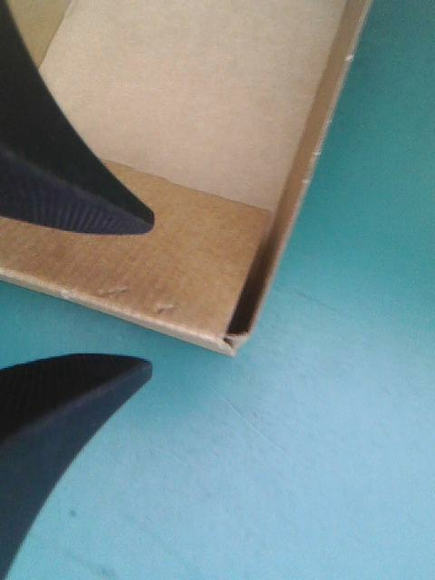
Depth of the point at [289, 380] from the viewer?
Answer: 270 mm
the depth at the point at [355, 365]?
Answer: 270 mm
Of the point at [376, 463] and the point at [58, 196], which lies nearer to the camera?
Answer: the point at [58, 196]
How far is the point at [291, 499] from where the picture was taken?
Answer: 259 mm
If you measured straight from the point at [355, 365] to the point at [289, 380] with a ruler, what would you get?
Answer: 41 mm
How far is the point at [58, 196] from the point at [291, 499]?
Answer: 234 mm
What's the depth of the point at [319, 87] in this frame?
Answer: 296 mm
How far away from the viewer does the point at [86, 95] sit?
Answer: 296 mm
